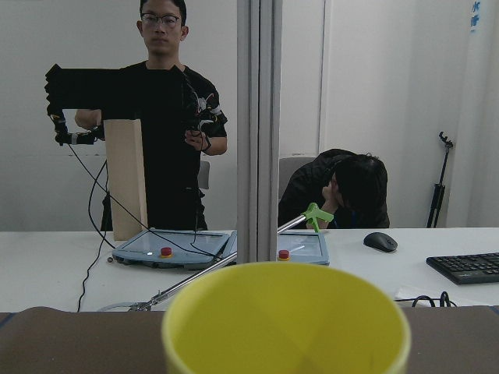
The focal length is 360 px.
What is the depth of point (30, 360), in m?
0.485
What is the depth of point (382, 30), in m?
2.331
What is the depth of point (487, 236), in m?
1.241
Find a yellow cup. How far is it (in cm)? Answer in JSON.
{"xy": [259, 317], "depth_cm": 14.3}
